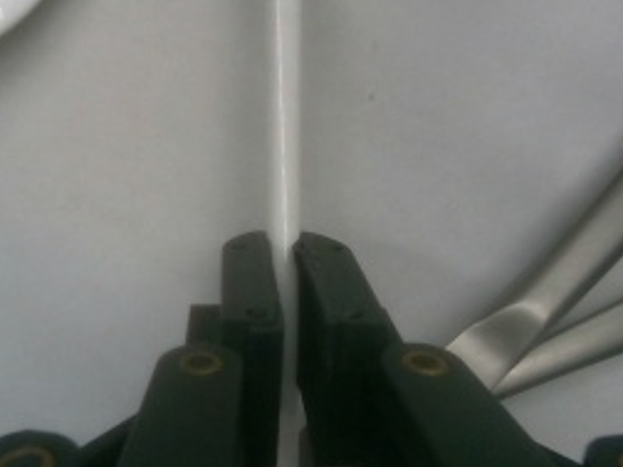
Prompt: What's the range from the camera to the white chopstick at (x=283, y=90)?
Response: 12 cm

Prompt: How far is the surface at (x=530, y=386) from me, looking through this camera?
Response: 12 cm

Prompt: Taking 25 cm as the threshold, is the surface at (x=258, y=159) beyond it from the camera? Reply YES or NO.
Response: NO

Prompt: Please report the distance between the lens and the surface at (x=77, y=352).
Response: 11 cm

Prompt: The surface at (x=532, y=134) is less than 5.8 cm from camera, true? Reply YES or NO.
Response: NO

